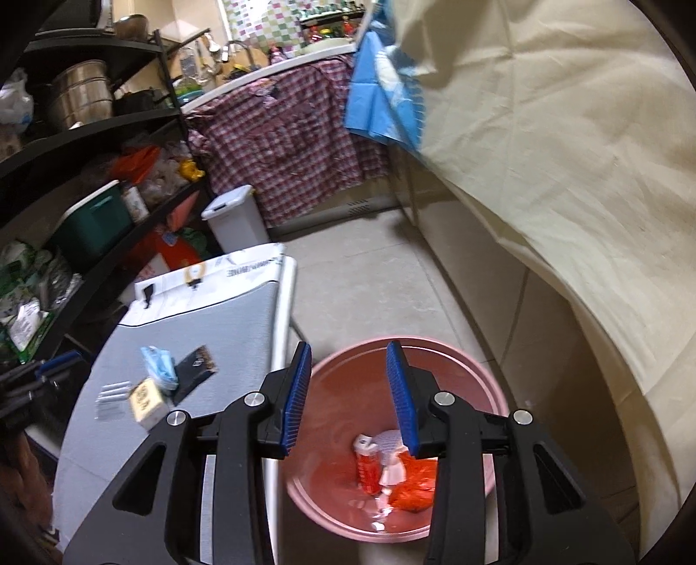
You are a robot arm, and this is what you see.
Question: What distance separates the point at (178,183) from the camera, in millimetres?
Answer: 933 millimetres, roughly.

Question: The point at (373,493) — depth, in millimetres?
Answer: About 364 millimetres.

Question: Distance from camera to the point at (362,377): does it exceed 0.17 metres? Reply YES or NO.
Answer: YES

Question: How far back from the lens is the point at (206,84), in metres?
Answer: Estimated at 1.138 metres.

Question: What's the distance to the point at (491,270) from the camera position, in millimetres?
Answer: It's 393 millimetres away.

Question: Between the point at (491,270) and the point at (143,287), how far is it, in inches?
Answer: About 29.5 inches.

